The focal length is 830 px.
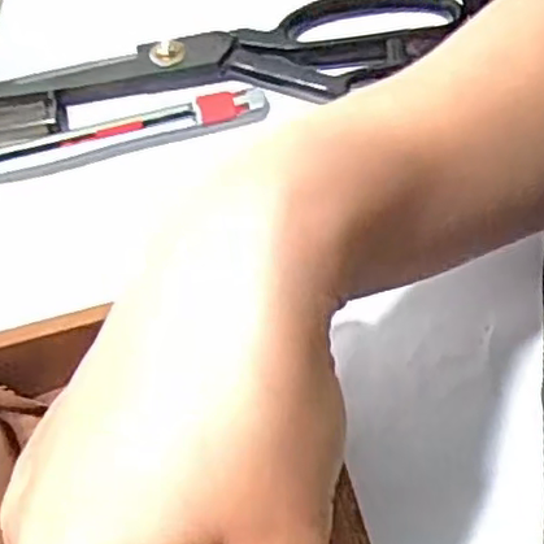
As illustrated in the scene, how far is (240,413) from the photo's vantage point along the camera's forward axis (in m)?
0.170

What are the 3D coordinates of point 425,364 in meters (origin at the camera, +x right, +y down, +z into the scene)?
(0.059, 0.035, 0.315)

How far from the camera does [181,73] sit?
37.8 centimetres

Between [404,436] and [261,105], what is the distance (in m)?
0.160

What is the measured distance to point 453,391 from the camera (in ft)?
1.022

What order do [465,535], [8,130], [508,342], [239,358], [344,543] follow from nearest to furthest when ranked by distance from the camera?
[239,358]
[344,543]
[465,535]
[508,342]
[8,130]

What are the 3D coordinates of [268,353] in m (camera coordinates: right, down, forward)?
(-0.001, 0.017, 0.172)

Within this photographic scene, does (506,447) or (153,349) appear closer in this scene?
(153,349)

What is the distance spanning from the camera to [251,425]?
0.563 ft

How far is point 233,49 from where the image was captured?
0.380 m

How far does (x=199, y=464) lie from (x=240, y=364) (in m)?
0.022

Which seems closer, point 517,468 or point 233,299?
point 233,299

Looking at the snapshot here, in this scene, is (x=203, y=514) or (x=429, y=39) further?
(x=429, y=39)

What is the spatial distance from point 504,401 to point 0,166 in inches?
9.09

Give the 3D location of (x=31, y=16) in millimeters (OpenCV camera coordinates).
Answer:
(-147, -157, 517)

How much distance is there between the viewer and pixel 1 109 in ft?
1.220

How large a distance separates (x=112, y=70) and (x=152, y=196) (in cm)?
5.8

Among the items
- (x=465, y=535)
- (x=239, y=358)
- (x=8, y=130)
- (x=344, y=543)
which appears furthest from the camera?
(x=8, y=130)

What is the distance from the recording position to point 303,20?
38.8 centimetres

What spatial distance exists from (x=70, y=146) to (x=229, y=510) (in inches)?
8.99

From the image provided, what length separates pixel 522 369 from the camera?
31.3 cm

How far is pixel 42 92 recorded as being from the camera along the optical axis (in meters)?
0.373
